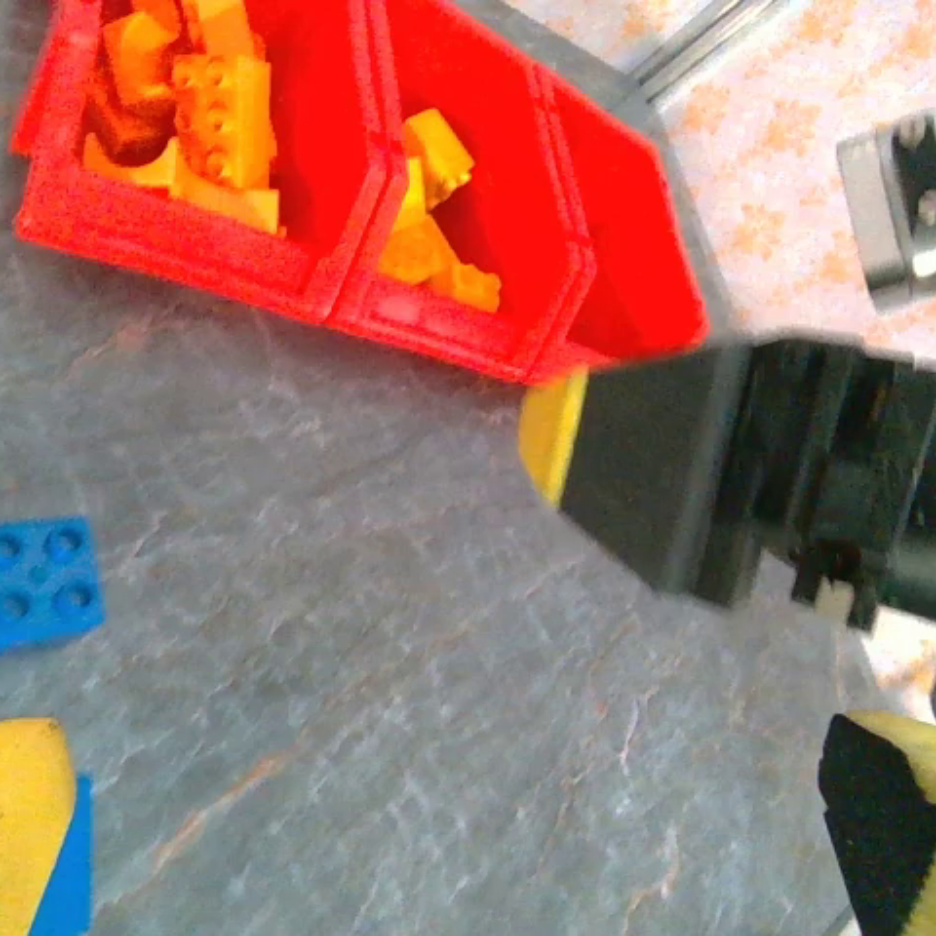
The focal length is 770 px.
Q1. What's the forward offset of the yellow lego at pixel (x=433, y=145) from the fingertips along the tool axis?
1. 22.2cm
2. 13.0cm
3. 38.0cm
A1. 3. 38.0cm

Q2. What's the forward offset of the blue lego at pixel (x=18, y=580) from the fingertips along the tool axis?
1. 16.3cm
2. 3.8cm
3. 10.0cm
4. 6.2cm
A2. 3. 10.0cm

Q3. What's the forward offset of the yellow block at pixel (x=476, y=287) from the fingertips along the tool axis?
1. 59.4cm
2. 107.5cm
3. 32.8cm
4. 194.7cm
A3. 3. 32.8cm

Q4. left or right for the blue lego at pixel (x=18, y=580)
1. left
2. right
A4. 1. left

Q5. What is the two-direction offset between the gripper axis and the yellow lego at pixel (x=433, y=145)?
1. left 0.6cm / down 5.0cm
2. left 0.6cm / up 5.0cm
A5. 2. left 0.6cm / up 5.0cm

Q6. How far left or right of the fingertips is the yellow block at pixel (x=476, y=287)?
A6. right 1.7cm

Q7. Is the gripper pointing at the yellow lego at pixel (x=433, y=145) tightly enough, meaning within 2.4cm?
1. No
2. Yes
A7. 1. No

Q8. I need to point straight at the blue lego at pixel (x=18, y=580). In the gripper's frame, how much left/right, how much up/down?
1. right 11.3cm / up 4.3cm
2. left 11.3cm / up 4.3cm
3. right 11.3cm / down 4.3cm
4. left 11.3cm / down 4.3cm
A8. 4. left 11.3cm / down 4.3cm

